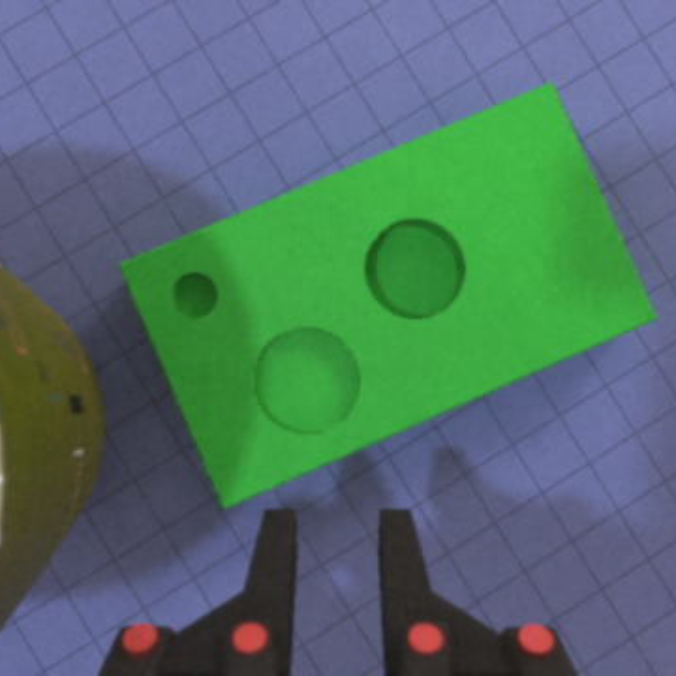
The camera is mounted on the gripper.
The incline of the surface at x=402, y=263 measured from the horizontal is 0 degrees.
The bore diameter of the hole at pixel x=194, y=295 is 0.9 cm.
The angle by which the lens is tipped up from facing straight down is 3 degrees.
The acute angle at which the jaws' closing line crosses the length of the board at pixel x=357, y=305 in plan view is 23 degrees.
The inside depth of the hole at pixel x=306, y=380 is 0.3 cm.
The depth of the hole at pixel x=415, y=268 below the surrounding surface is 0.9 cm.
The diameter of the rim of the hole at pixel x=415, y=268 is 2.1 cm.
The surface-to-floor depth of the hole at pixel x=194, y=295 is 0.4 cm.
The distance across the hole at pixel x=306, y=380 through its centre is 2.2 cm.
